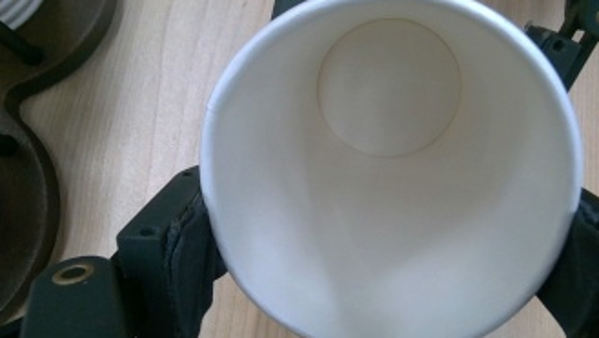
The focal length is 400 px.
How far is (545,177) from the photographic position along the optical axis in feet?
0.234

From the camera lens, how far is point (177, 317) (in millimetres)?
71

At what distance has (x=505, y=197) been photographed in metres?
0.081

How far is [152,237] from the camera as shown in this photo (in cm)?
6.6

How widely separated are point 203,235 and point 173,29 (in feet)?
0.444

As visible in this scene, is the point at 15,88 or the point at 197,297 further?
the point at 15,88

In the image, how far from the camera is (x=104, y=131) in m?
0.173

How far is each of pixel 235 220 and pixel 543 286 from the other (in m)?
0.063

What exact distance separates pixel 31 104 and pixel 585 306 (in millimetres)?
201

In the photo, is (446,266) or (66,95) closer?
(446,266)

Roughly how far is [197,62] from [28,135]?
0.073 metres

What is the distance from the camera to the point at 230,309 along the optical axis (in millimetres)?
161

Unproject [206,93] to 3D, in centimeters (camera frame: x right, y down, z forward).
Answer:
(-4.1, -3.3, 17.9)

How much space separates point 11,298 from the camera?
0.483ft

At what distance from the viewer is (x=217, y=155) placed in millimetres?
75

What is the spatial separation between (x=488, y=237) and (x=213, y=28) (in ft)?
0.503

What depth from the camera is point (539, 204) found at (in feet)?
0.238

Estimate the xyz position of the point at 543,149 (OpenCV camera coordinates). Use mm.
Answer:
(45, -4, 71)

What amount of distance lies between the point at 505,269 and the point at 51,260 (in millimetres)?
163

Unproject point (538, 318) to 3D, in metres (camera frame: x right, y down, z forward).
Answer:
(0.107, 0.068, 0.168)

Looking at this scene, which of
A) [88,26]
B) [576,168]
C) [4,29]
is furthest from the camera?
[88,26]

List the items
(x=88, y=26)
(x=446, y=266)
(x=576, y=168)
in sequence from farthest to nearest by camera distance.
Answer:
(x=88, y=26)
(x=446, y=266)
(x=576, y=168)

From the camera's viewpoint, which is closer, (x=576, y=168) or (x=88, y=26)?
(x=576, y=168)
